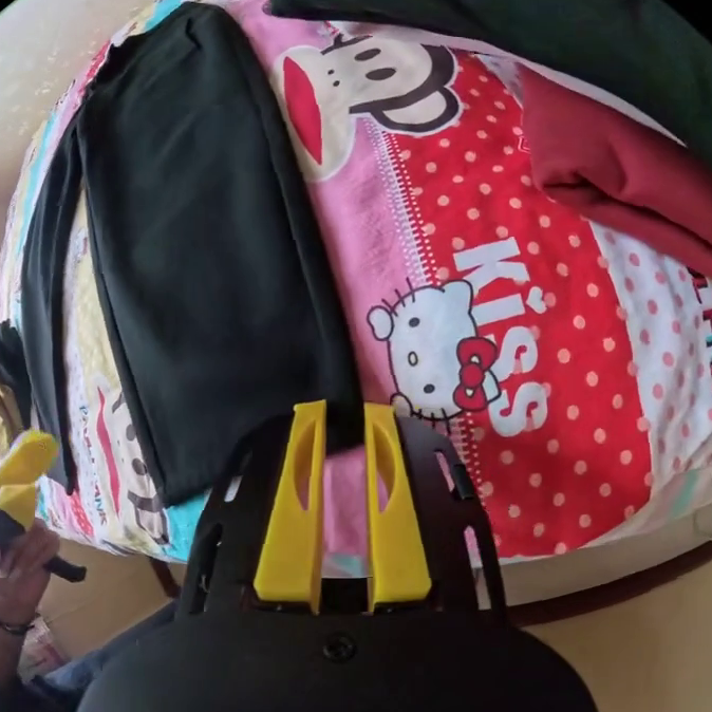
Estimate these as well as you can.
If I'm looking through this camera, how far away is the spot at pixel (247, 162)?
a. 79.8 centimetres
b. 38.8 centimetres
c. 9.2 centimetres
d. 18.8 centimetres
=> d. 18.8 centimetres
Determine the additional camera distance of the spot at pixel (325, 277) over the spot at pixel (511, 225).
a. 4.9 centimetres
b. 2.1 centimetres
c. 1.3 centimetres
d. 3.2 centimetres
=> d. 3.2 centimetres
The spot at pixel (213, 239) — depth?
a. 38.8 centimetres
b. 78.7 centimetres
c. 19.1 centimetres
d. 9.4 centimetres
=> c. 19.1 centimetres
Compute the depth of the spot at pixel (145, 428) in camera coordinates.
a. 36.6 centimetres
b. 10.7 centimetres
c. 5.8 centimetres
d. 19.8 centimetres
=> d. 19.8 centimetres
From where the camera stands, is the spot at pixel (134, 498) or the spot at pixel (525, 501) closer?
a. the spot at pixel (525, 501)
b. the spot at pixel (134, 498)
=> a. the spot at pixel (525, 501)
